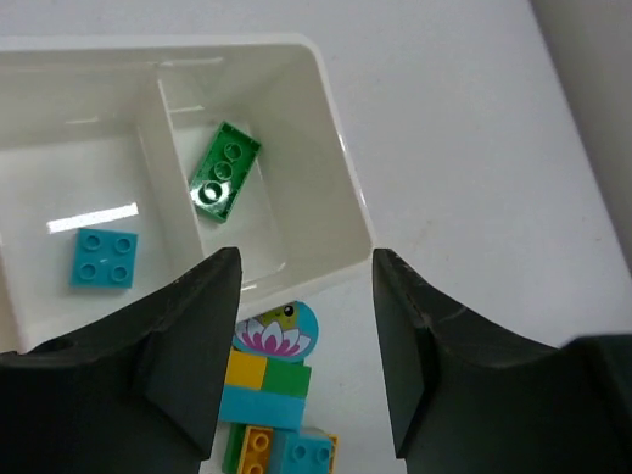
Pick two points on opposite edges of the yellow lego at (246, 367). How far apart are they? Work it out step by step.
Real size ≈ 1.9 cm
Endpoints: (243, 386), (249, 354)
Size in the image = √((249 − 243)² + (386 − 354)²) = 33 px
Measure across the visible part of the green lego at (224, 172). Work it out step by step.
Real size ≈ 3.1 cm
Endpoints: (201, 161), (243, 182)
Size in the image = √((243 − 201)² + (182 − 161)²) = 47 px
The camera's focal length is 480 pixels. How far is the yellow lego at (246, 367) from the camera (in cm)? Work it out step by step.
Depth = focal length × real size / size in the image = 480 × 1.9 / 33 = 27.6 cm
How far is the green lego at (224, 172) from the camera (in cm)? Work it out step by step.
Depth = focal length × real size / size in the image = 480 × 3.1 / 47 = 31.7 cm
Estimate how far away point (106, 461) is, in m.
0.064
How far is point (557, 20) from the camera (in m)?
0.595
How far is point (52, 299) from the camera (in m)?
0.263
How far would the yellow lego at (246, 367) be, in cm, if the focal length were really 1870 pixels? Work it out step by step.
Depth = focal length × real size / size in the image = 1870 × 1.9 / 33 = 107.7 cm
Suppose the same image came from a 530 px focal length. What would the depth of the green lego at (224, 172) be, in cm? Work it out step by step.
Depth = focal length × real size / size in the image = 530 × 3.1 / 47 = 35.0 cm
